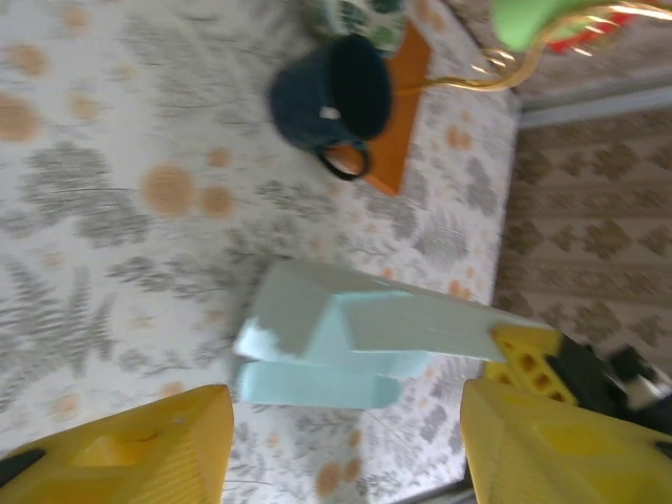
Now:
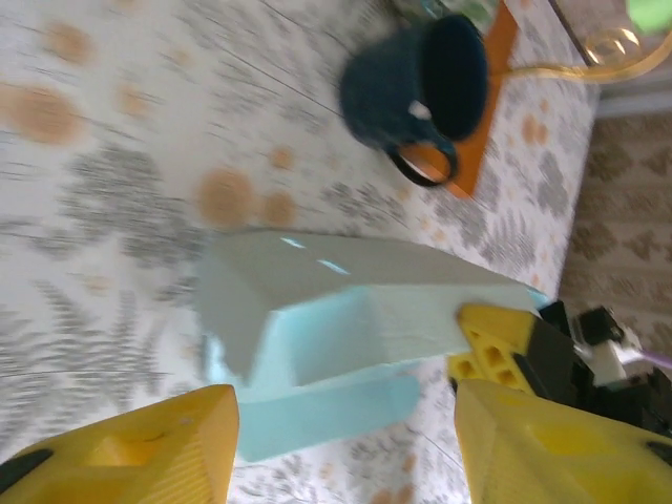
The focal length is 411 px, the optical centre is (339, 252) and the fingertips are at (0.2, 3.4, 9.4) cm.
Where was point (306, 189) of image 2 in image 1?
[241, 184]
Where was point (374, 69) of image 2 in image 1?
[297, 83]
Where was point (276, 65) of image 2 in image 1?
[211, 79]
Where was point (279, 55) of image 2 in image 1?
[213, 71]
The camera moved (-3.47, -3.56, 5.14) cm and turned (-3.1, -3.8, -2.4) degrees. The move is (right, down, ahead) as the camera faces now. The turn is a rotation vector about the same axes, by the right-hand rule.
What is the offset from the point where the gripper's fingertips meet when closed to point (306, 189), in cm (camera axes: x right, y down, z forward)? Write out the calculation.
In image 1: (241, 184)
Lens distortion: small
Without the rotation = (241, 184) rotated by (3.1, 3.8, 2.4) degrees = (272, 159)
Shift in x = 272 - 306 = -34 px
Pixels from centre = 272 - 339 = -67 px
Depth = (focal length × move right - pixels from centre × move ahead) / shift = (411 × (-3.47) - (-67) × 5.14) / (-34) = (-1426.17 - (-344.38)) / (-34) = -1081.79 / (-34) = 31.8 cm
Right of the camera = (x - centre x) × depth / focal length = (306 - 339) × 31.8 / 411 = -2.6 cm
Down from the camera = (y - centre y) × depth / focal length = (189 - 252) × 31.8 / 411 = -4.9 cm
Offset = (right, down, depth) - fingertips = (-2.6, -4.9, 31.8) - (0.2, 3.4, 9.4) = (-2.8, -8.3, 22.4) cm
Would closing now pinch that exact spot? no
